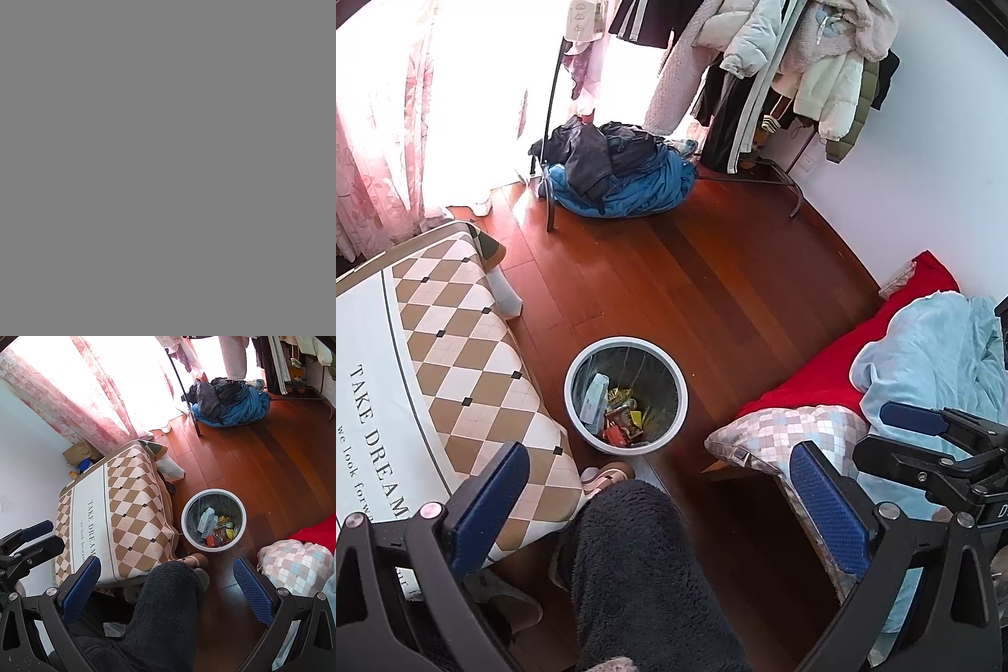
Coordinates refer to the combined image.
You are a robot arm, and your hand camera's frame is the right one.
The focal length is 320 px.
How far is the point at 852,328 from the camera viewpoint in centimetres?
137.8

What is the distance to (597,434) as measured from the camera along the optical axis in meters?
0.728

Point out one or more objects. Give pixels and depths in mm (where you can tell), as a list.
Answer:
- red sheet [837,373]
- checked pillow [785,435]: 495 mm
- floor [707,269]: 1227 mm
- worktop [371,373]
- light blue blanket [935,357]

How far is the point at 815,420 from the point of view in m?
0.493

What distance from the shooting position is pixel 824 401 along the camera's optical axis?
551mm

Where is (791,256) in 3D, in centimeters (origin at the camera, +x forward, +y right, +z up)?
(146.5, 59.5, 39.8)

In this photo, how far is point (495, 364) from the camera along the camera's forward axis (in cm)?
39.1

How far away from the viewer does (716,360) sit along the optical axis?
1.041 m

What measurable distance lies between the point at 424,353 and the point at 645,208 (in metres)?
0.993

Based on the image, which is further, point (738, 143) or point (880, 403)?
point (738, 143)

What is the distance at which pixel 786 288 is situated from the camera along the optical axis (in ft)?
4.369

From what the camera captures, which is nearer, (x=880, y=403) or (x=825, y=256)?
(x=880, y=403)

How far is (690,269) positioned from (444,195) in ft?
3.282

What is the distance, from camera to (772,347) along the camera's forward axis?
45.19 inches

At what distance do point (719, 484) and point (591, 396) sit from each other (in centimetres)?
46.6

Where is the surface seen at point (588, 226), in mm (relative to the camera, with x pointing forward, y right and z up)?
(1152, -321, 432)

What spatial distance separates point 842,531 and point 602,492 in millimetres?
350

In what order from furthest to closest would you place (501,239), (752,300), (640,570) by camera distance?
(752,300) → (501,239) → (640,570)
